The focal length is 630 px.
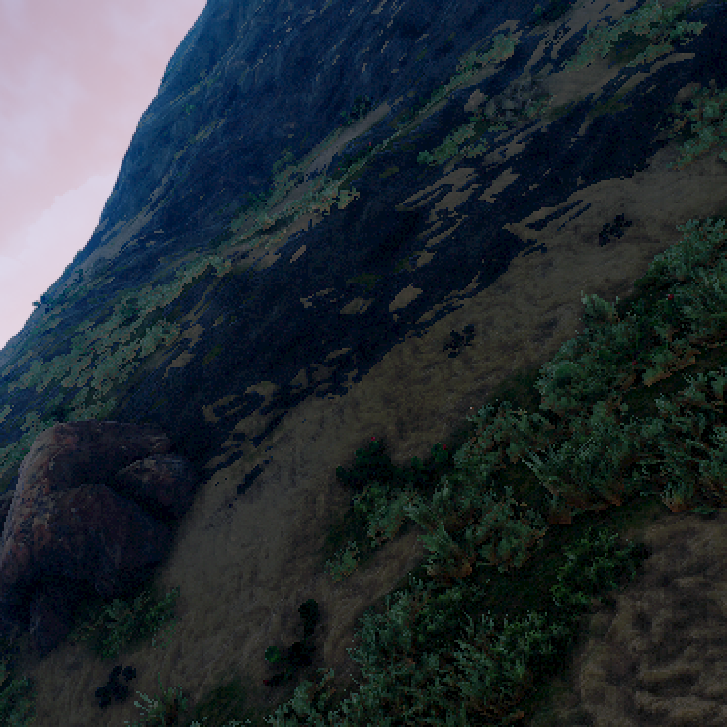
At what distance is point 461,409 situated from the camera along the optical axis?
27.3 feet

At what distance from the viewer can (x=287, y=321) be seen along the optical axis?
42.8 ft

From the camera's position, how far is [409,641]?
4.93 meters

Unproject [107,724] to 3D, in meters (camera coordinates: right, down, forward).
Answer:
(-3.20, 4.46, 7.66)

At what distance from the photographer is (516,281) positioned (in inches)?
415

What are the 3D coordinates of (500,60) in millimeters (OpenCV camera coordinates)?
(3420, -7795, 16444)

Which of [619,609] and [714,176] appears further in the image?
[714,176]

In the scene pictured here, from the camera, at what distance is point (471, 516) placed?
616 cm

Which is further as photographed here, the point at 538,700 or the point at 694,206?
the point at 694,206

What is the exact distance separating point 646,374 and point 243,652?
16.5 ft

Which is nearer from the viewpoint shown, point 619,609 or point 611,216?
point 619,609

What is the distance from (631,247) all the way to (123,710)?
8.96 m

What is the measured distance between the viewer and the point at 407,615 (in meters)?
5.36

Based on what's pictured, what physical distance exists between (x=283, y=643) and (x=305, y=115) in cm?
2215

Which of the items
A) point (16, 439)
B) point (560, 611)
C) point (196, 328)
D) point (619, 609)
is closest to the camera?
point (619, 609)

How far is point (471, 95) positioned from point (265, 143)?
11915mm

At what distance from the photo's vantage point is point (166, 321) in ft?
53.2

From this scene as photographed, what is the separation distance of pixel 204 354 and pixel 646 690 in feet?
38.7

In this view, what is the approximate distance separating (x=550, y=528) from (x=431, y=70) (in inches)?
668

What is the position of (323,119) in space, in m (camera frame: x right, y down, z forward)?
(-1.62, -9.19, 23.42)

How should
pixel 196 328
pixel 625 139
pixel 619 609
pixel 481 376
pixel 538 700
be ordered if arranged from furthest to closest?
pixel 196 328 → pixel 625 139 → pixel 481 376 → pixel 619 609 → pixel 538 700

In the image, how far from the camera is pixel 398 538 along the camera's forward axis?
6.82 m

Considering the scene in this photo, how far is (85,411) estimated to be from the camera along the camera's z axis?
50.2ft
